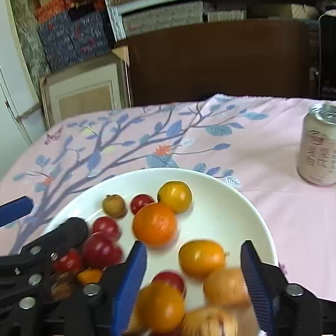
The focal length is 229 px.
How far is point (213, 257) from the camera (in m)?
0.185
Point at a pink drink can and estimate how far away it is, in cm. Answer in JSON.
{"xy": [323, 149], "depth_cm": 22.7}
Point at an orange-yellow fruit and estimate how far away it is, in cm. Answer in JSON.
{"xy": [201, 258], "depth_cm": 18.4}
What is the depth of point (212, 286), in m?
0.159
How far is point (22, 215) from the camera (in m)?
0.177
